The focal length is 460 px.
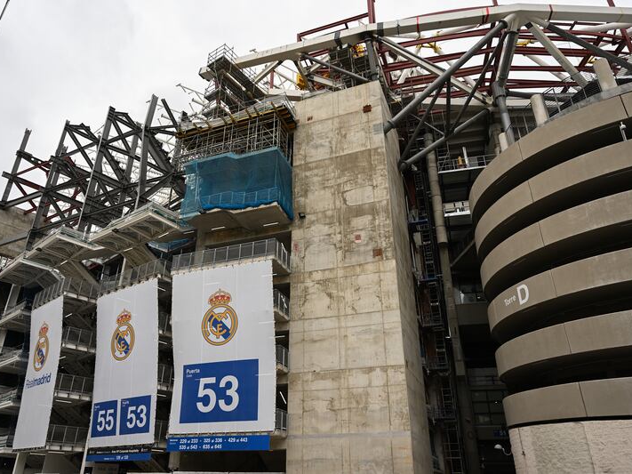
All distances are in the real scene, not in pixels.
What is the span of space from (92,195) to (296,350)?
29.5 m

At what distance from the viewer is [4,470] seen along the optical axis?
1656 inches

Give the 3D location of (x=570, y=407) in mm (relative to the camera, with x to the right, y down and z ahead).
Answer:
(11883, 7977, 21387)

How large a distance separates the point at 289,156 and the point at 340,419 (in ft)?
63.2

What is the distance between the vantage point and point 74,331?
34826mm

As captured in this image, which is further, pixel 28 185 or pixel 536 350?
pixel 28 185

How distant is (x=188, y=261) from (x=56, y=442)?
15.5 metres

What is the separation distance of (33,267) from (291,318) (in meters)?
28.2

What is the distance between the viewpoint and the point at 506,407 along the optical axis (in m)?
26.1

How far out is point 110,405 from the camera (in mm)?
29081

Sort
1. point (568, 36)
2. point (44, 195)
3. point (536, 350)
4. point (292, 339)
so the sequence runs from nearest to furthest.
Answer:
point (536, 350), point (292, 339), point (568, 36), point (44, 195)

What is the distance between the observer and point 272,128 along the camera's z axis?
34372mm

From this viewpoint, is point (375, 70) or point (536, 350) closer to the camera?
point (536, 350)

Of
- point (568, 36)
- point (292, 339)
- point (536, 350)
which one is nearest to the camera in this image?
point (536, 350)

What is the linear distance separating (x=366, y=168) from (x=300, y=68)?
14974 millimetres

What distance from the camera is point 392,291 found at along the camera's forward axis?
2668 cm

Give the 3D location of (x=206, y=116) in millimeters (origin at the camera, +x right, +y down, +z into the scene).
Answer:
(-9834, -10873, 41115)

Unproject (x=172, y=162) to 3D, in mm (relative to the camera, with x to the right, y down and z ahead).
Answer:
(-11825, -6170, 37769)

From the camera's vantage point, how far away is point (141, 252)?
118ft

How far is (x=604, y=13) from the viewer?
36366 mm

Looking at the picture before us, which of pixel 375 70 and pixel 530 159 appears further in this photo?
pixel 375 70

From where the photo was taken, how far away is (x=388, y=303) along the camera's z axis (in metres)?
26.5

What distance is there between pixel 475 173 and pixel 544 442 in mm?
25984
